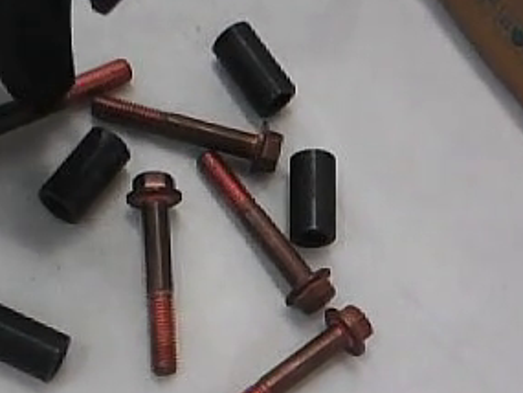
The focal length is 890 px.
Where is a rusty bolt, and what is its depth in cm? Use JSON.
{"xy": [259, 149], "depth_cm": 33.8}
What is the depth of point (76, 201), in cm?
32.1
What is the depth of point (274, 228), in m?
0.334
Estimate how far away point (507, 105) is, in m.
0.379
